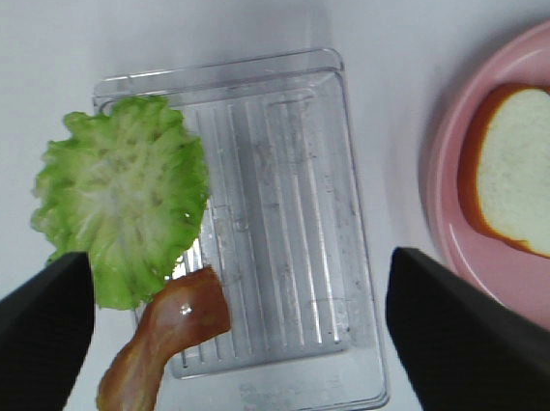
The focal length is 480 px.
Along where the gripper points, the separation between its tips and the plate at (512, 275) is 0.16 metres.
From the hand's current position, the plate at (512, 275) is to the right.
